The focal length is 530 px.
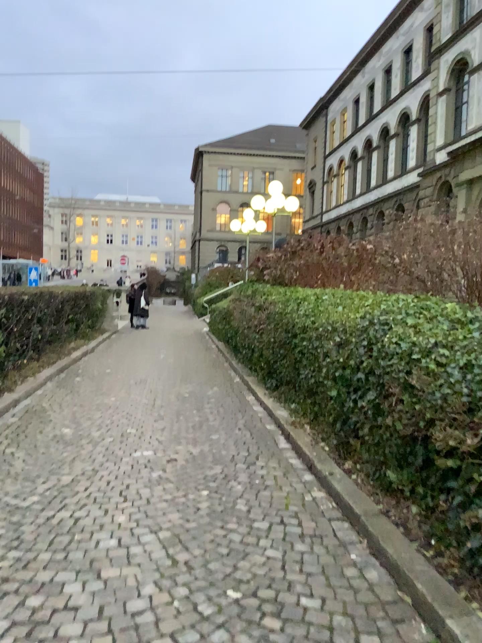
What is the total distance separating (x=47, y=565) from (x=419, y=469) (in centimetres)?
210

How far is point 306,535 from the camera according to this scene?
3072mm

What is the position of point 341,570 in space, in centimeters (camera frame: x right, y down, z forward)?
(52, 130, 271)

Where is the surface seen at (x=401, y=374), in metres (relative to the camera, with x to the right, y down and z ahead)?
(1.07, 0.39, 3.51)

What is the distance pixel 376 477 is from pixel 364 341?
3.92 ft

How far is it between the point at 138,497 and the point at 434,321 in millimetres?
2385

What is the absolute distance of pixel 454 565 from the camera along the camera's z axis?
2.57 meters

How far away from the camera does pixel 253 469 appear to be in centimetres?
414

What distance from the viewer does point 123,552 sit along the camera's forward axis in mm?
2828

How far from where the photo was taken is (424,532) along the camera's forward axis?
9.40 ft

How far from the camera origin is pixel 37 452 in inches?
181

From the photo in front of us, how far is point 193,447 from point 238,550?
5.98 ft

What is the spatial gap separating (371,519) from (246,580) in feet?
3.09

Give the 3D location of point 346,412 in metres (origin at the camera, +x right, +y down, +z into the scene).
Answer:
(0.86, 0.79, 4.30)

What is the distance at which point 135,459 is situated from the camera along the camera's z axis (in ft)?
14.2

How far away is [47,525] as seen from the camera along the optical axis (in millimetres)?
3148

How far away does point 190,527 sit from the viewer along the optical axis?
3.13m
